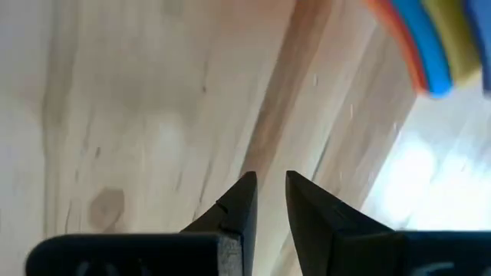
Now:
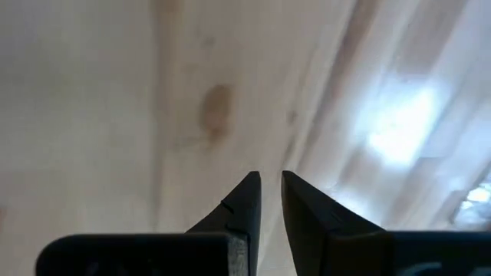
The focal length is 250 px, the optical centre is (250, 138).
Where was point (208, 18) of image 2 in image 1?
[96, 137]
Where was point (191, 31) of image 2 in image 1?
[80, 146]
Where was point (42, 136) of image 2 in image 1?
out of view
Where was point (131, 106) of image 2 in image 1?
[19, 204]
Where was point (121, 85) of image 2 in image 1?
[9, 186]
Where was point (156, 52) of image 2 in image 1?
[45, 162]
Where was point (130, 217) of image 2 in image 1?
out of view
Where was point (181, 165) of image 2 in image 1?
hidden
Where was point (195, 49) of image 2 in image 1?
[84, 161]
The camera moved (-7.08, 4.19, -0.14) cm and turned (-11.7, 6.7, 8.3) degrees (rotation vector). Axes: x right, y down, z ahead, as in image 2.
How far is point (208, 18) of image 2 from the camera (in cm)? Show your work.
In image 1: (96, 137)
Lens distortion: small
Without the rotation = (96, 137) rotated by (11.7, -6.7, -8.3) degrees = (48, 110)
Shift in x = 48 - 208 = -160 px
Pixels from centre = 48 - 250 = -202 px
Depth = (focal length × move right - pixels from centre × move ahead) / shift = (250 × (-7.08) - (-202) × (-0.14)) / (-160) = (-1770 - 28.28) / (-160) = -1798.28 / (-160) = 11.2 cm
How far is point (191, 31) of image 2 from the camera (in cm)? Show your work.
In image 1: (80, 146)
Lens distortion: small
Without the rotation = (80, 146) rotated by (11.7, -6.7, -8.3) degrees = (32, 122)
Shift in x = 32 - 191 = -159 px
Pixels from centre = 32 - 250 = -218 px
Depth = (focal length × move right - pixels from centre × move ahead) / shift = (250 × (-7.08) - (-218) × (-0.14)) / (-159) = (-1770 - 30.52) / (-159) = -1800.52 / (-159) = 11.3 cm
